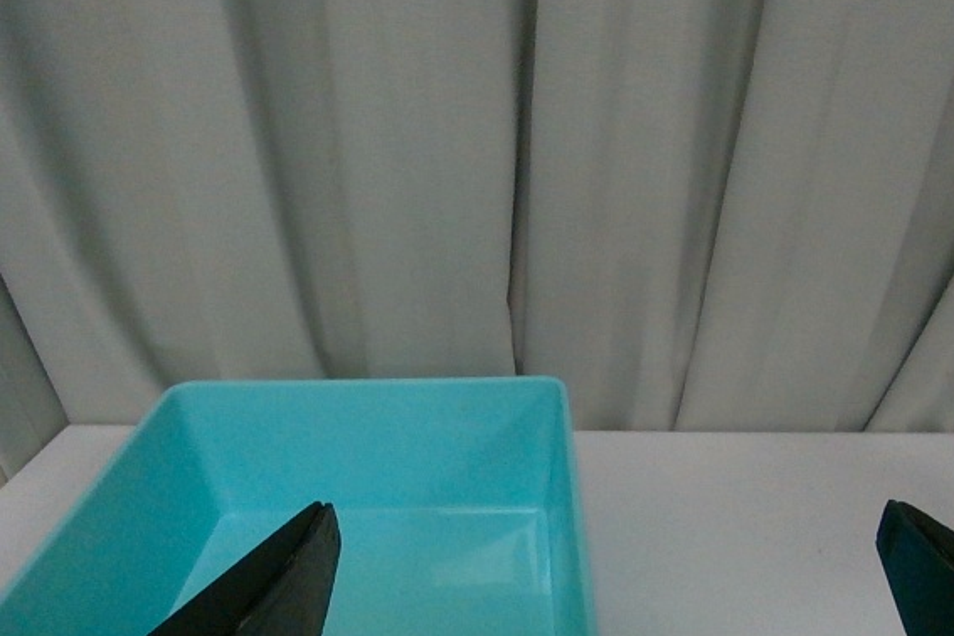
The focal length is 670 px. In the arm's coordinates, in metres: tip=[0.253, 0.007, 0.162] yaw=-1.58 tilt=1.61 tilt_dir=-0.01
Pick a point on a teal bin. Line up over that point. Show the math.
Teal bin: pixel (567, 460)
Going straight down, the gripper lands: below the picture
Gap right in the picture ≈ 0.008 m
Gap up in the picture ≈ 0.196 m
Picture right, in the arm's axes = (cos(yaw), sin(yaw)) = (cos(-1.58), sin(-1.58)) = (-0.009, -1.000)
Picture up, in the arm's axes = (-sin(yaw), cos(yaw)) = (1.000, -0.009)
Move = gap right · picture right + gap up · picture up = 0.008 · (-0.009, -1.000) + 0.196 · (1.000, -0.009) = (0.196, -0.010) m
Goal = tip + move = (0.253, 0.007) + (0.196, -0.010) = (0.449, -0.003) m
Distance to move = √(0.196² + (-0.010)²) = 0.196 m
Lined up already (within 0.02 m)? 0.196 ≥ 0.02, so no
